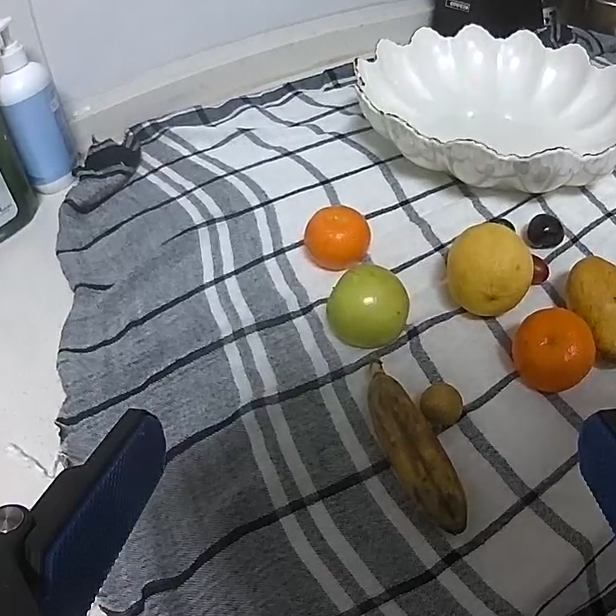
Input: Assuming x increases rightward, does the banana have a larger x-coordinate than the image's centre pixel?
Output: yes
Input: Suppose the picture is rotated 270 degrees clockwise. Is the banana then in the bottom or top half?
Output: top
